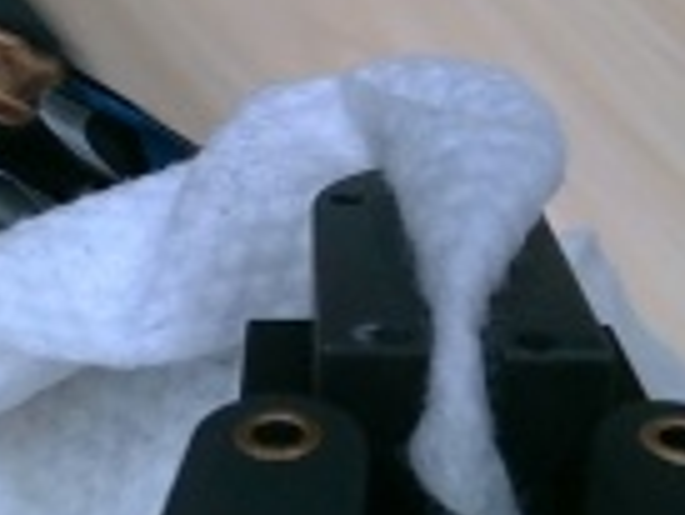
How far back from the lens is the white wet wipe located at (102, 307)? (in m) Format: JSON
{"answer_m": 0.10}
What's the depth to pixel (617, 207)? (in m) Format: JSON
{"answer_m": 0.21}
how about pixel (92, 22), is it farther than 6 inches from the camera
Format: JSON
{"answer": true}
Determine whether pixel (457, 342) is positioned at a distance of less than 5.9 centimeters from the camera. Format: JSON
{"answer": false}
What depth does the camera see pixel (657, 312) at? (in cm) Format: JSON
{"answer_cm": 20}
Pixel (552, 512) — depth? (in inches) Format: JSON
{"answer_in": 3}
